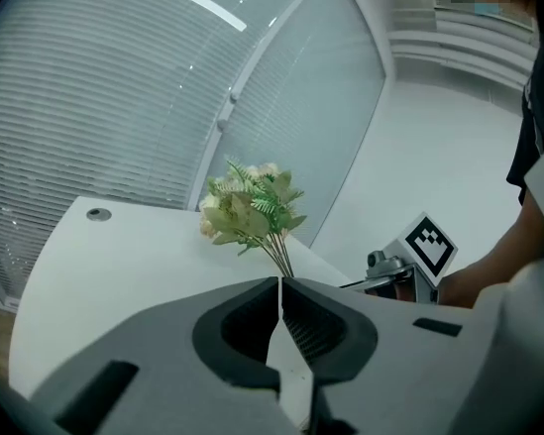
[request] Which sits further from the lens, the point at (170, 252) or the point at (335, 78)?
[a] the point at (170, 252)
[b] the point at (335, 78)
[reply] [b]
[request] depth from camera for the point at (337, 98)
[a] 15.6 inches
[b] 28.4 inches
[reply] [b]
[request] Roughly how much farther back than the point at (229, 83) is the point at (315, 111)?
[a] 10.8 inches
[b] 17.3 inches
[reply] [a]
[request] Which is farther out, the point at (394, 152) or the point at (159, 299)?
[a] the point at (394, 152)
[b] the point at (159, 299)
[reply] [a]
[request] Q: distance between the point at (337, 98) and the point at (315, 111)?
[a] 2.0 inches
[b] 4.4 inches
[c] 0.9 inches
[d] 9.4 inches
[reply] [d]
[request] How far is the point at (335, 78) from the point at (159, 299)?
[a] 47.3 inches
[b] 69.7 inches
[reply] [a]
